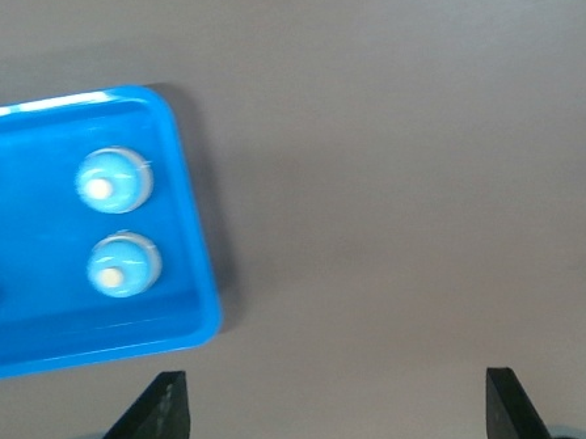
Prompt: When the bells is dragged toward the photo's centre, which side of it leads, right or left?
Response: right

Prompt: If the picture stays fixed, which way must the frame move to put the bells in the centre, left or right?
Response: left

